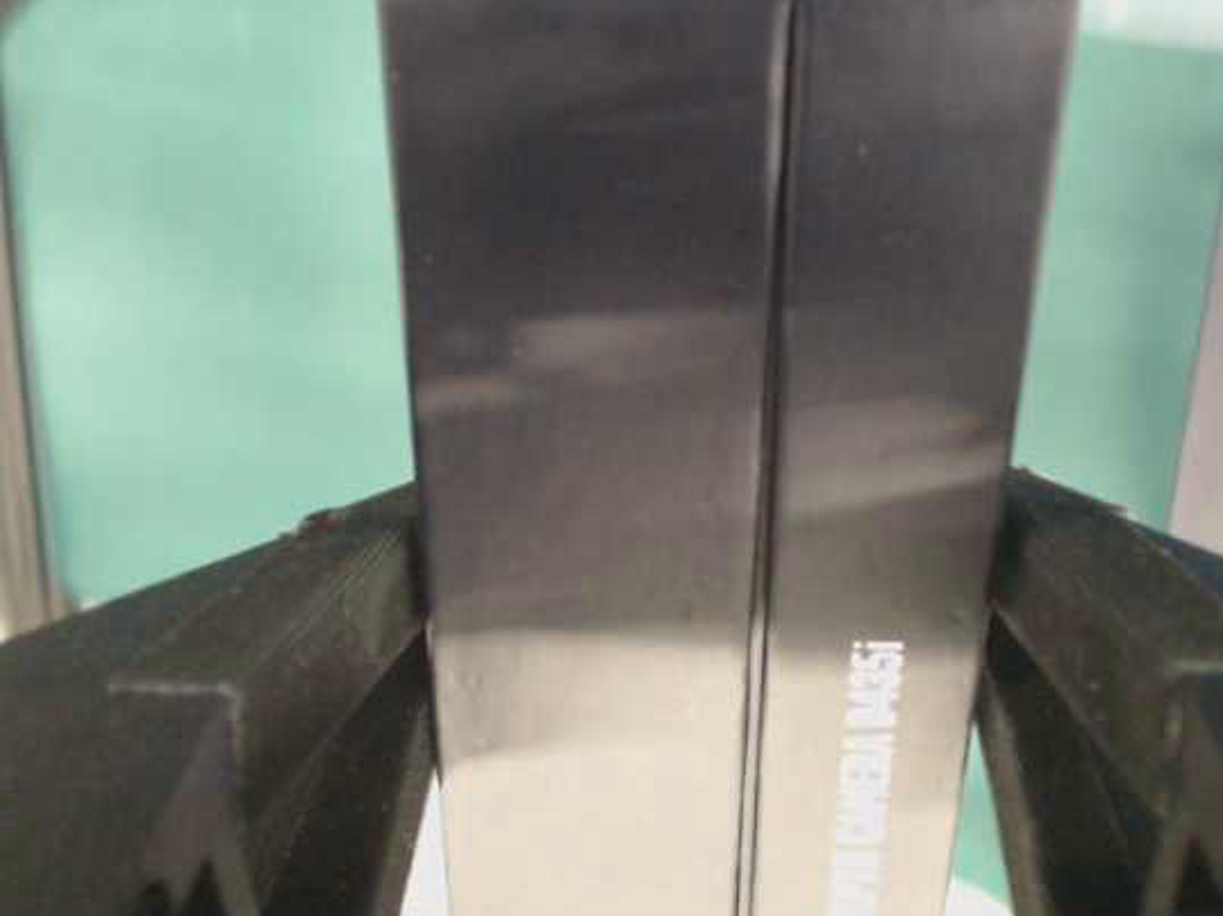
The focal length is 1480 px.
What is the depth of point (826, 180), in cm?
10.8
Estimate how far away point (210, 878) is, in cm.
9.1
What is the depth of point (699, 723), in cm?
13.5
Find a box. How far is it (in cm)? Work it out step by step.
Location: (728, 432)
Edge pixels: (414, 409), (1014, 409)
Size in the image = 1014 - 414 = 600 px
Physical size: about 4.8 cm
Distance from the camera = focal length * physical size / size in the image = 1480 * 4.8 / 600 = 11.8 cm
